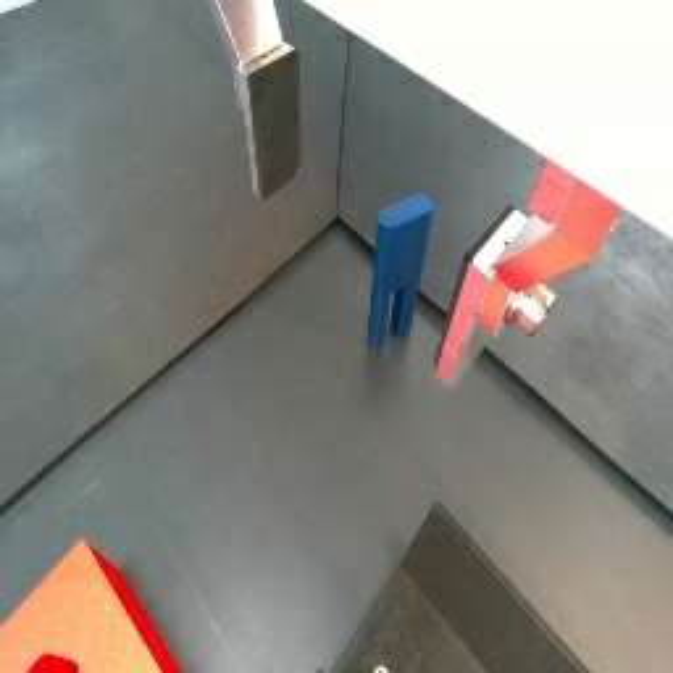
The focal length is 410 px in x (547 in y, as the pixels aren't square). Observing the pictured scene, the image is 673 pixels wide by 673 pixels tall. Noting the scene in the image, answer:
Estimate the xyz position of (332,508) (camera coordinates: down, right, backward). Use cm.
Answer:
(8.8, 0.3, -28.6)

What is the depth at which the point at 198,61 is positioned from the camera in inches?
13.12

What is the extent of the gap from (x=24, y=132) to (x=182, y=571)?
24.6cm

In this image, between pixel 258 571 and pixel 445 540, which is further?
pixel 258 571

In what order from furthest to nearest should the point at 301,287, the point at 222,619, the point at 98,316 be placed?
the point at 301,287, the point at 98,316, the point at 222,619

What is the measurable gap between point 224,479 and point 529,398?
240 millimetres

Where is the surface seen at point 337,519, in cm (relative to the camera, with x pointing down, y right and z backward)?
(9.3, 0.6, -28.2)

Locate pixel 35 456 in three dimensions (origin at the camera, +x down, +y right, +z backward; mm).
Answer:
(62, -206, -286)

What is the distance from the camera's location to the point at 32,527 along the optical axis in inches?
10.98

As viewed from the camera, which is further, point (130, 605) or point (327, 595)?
point (327, 595)

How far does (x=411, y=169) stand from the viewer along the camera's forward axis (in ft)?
1.223

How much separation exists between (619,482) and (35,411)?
41.7 centimetres

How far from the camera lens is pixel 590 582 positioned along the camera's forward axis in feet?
0.864

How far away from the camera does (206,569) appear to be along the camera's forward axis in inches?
10.52

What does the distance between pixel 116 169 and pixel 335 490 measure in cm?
24.0

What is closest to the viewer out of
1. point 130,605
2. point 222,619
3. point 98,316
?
point 130,605

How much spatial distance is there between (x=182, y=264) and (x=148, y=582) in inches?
7.00

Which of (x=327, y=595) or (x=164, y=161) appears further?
(x=164, y=161)

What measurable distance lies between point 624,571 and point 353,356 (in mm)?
216

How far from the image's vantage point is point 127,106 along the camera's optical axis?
0.308m

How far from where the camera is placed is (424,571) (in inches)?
9.97

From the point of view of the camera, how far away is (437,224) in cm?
35.8

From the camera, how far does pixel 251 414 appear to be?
1.049ft
